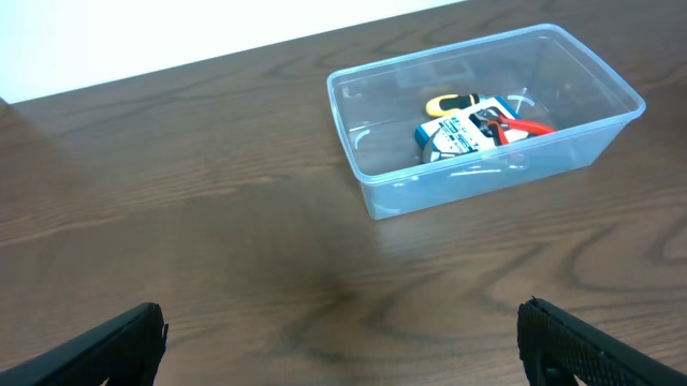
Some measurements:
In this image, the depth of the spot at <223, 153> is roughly five hundred thirty-one millimetres.
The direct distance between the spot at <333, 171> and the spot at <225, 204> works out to one hundred fifty-three millimetres.
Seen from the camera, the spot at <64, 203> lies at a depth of five hundred nine millimetres.
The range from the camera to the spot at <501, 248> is three hundred ninety-five millimetres.
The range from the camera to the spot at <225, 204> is four hundred seventy-four millimetres.
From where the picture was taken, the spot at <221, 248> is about four hundred thirty-five millimetres away.
